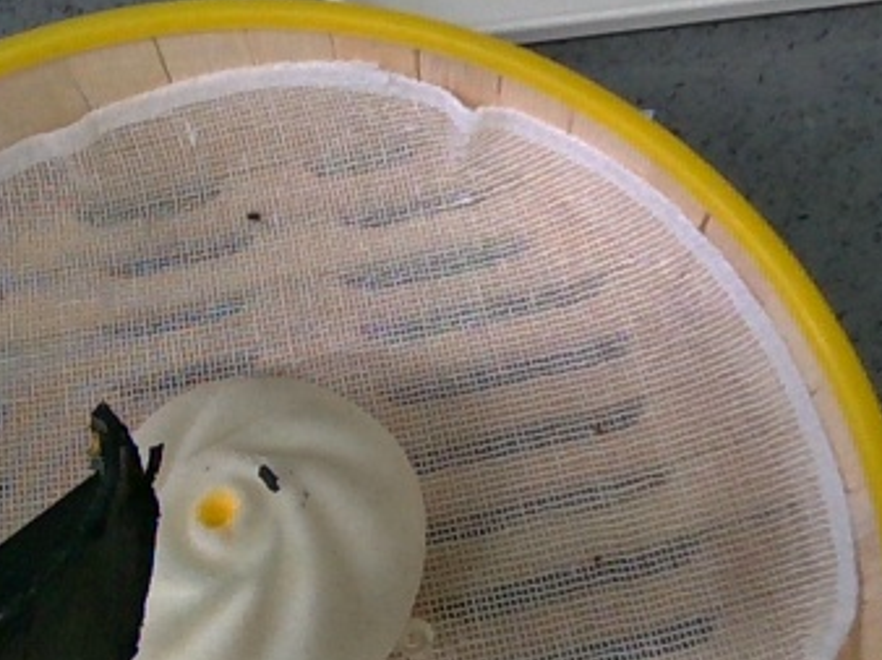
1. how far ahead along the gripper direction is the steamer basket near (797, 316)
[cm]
7.0cm.
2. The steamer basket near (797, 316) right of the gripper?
Yes.
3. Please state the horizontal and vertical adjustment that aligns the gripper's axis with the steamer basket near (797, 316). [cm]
4.4cm right, 2.4cm down.
